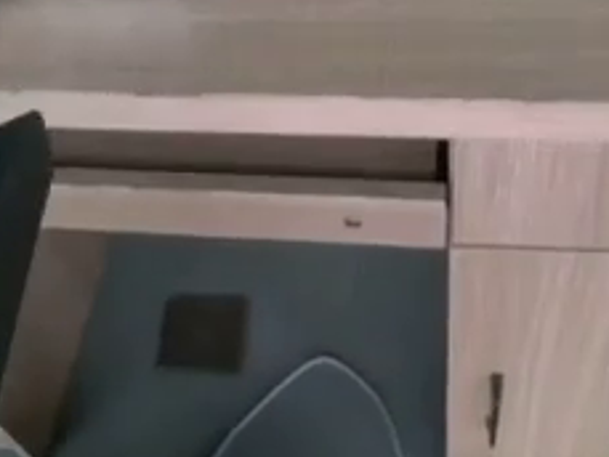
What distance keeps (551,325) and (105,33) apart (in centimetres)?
37.7

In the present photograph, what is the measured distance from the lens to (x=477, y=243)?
0.548 metres

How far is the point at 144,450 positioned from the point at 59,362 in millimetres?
163

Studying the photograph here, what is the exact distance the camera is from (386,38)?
1.479 feet

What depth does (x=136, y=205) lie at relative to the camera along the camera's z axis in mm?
556

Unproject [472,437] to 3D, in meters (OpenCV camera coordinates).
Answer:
(0.165, 0.204, 0.864)

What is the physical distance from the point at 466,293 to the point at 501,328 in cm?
5.9

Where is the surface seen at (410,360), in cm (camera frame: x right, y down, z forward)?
(13.4, 16.4, 109.9)

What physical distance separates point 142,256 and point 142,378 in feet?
0.599

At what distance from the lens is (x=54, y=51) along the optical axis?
47.5 centimetres

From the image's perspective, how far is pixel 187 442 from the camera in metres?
1.087

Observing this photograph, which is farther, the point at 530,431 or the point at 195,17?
the point at 530,431

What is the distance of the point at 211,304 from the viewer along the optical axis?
3.862 ft

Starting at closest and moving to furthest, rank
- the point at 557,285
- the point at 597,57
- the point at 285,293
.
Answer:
the point at 597,57
the point at 557,285
the point at 285,293

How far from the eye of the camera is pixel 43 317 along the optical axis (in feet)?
3.612

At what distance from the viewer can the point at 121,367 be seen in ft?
3.775

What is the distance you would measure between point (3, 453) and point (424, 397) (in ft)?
1.738

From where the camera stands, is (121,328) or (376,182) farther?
(121,328)

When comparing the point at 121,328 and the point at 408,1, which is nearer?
the point at 408,1

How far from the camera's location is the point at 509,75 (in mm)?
427

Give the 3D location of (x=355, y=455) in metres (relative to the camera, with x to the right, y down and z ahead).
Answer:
(0.061, 0.270, 1.051)

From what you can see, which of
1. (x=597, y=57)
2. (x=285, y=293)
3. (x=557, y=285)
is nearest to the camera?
(x=597, y=57)

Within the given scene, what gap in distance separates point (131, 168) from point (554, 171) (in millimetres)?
261
